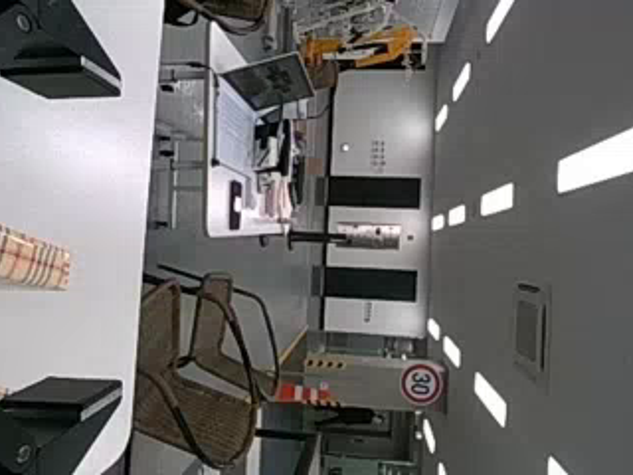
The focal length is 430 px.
**Question:** what depth is the point at [2, 143] at
Answer in a sentence.
**Answer:** The distance between the lens and the point at [2, 143] is 39 cm.

**Question:** How far is the point at [420, 145] from where the picture was taken? Answer in a sentence.
**Answer:** The estimated depth of the point at [420, 145] from the camera is 931 cm.

**Question:** the point at [24, 111] further than 70 cm from cam
**Answer:** nope

**Question:** closer one? the point at [548, 438] / the point at [414, 171]
Answer in a sentence.
**Answer:** Between the point at [548, 438] and the point at [414, 171], the one closer to the camera is the point at [548, 438].

**Question:** Looking at this photo, is the point at [578, 173] or the point at [624, 446] farther from where the picture was taken? Answer in a sentence.
**Answer:** Between the point at [624, 446] and the point at [578, 173], the one that lies farther from the camera is the point at [578, 173].

